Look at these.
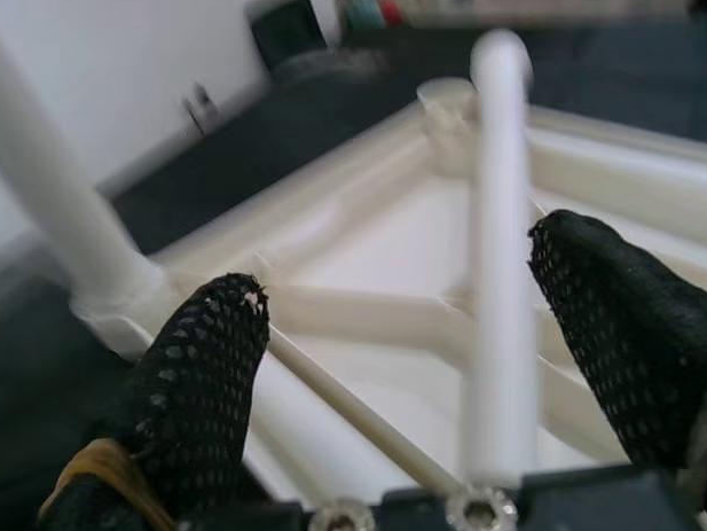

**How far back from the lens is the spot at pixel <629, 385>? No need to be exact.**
0.07 m.

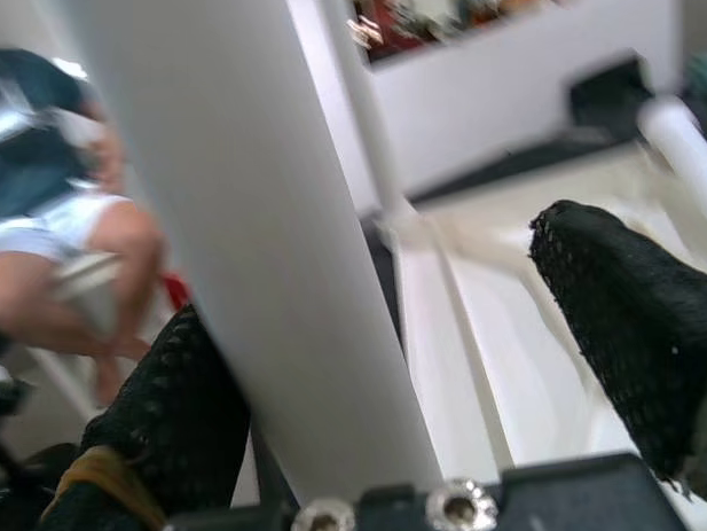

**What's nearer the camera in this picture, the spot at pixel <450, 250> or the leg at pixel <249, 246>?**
The leg at pixel <249, 246>.

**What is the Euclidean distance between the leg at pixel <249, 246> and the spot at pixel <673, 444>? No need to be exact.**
0.06 m.

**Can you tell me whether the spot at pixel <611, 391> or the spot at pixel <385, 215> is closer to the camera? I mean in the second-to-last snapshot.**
The spot at pixel <611, 391>.

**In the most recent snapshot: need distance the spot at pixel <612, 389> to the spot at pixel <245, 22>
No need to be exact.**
0.08 m.

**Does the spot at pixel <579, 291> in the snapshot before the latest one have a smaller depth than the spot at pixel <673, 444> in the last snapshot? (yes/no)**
No.

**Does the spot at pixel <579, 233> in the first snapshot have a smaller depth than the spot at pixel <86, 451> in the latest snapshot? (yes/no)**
No.

